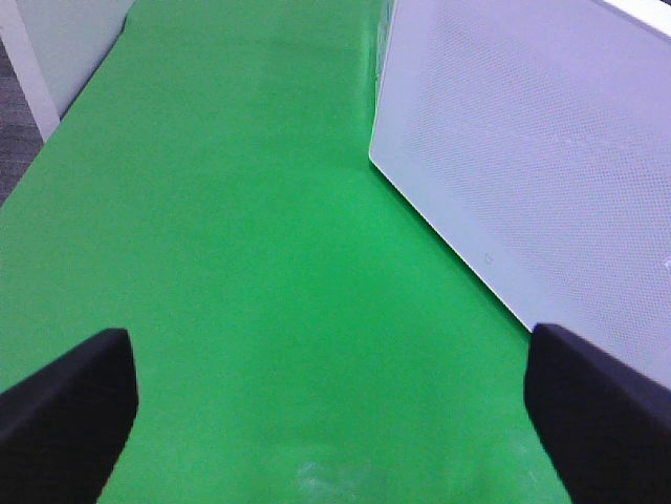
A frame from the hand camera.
**What distance is the green cloth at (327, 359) from the robot's fingertips?**
29.5 centimeters.

